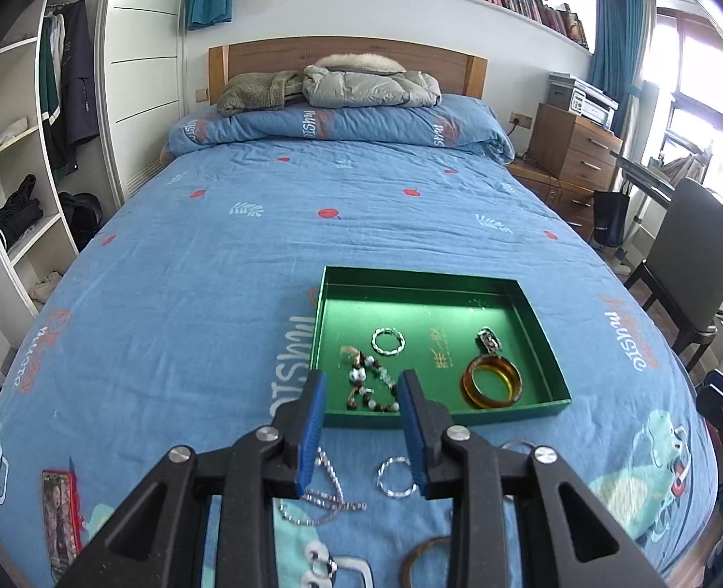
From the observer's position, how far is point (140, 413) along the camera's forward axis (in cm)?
25.0

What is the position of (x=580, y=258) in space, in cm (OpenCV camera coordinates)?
(54.1, -9.0, 58.6)

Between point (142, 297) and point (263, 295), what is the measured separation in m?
0.216

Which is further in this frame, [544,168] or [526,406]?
[544,168]

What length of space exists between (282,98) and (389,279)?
101.7 cm

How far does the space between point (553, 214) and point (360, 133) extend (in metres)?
0.788

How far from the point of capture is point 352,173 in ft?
2.597

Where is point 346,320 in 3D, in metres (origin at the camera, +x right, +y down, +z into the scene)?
(-0.019, 0.034, 0.380)

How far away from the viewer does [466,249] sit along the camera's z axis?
54.5cm

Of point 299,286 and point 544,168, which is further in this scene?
point 544,168

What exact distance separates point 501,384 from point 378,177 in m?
0.650

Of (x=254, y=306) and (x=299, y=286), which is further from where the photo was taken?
(x=299, y=286)

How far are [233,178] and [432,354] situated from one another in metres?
0.720

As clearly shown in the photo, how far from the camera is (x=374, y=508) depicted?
21.7 centimetres

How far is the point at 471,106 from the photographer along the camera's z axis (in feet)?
3.829

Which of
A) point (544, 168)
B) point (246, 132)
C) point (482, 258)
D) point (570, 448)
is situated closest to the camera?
point (570, 448)

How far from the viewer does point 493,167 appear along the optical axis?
3.572 ft

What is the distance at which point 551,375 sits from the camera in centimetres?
31.0

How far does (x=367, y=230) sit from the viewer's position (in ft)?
1.823

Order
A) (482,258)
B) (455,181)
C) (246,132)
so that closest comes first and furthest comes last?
(482,258) < (455,181) < (246,132)

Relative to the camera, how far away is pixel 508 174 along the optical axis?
3.519ft

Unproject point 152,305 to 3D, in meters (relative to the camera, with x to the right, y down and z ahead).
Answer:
(-0.320, 0.016, 0.374)

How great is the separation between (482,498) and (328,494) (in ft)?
0.740
